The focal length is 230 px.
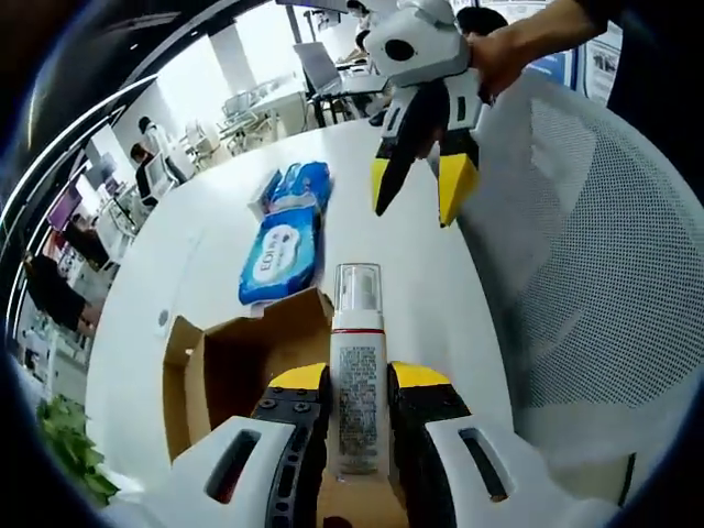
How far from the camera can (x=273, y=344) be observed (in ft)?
0.895

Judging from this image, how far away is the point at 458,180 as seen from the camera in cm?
14.2

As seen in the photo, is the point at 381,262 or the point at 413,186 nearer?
the point at 381,262

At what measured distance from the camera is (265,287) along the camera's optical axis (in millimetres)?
303

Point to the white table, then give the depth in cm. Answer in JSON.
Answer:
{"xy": [220, 242], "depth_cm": 45.2}

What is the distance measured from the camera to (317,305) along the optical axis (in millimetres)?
239

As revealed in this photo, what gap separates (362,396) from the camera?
9.0cm

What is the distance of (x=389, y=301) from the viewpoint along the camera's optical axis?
29.7cm

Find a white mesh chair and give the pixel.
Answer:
(594,253)

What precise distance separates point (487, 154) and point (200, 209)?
0.753m

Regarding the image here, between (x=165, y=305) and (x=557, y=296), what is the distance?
26.75 inches

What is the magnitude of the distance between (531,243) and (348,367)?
262 mm

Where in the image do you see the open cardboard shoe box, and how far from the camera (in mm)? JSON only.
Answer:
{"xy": [215, 370], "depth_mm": 201}

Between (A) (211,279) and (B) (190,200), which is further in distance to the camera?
(B) (190,200)

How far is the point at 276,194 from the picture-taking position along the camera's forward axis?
1.337 feet

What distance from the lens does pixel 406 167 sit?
7.23 inches

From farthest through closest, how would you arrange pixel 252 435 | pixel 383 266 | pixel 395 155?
pixel 383 266 > pixel 395 155 > pixel 252 435

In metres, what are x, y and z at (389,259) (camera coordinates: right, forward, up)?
(0.042, 0.336, 0.004)

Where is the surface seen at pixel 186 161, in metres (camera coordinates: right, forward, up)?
(-3.024, 2.895, 1.741)

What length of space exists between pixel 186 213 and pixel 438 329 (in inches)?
31.43

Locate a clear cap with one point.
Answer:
(358,288)
